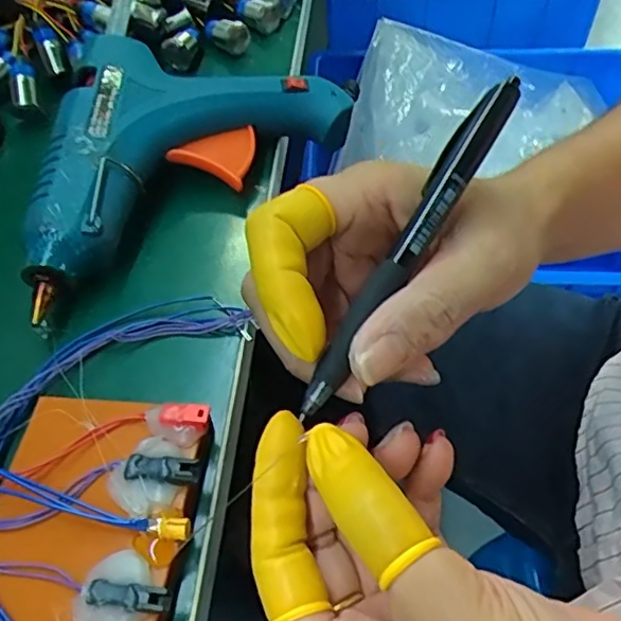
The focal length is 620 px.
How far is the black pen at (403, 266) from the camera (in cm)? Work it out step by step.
Opposite edges: (516, 75), (300, 420)
Actual size across the view ≈ 13.9 cm
Apparent size = √((516 - 300)² + (420 - 75)²) = 407 px
Depth = focal length · actual size / apparent size = 620 · 13.9 / 407 = 21.2 cm
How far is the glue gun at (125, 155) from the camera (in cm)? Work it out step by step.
Opposite edges: (23, 280), (344, 89)
Actual size across the view ≈ 20.1 cm
Apparent size = √((344 - 23)² + (280 - 89)²) = 374 px
Depth = focal length · actual size / apparent size = 620 · 20.1 / 374 = 33.3 cm
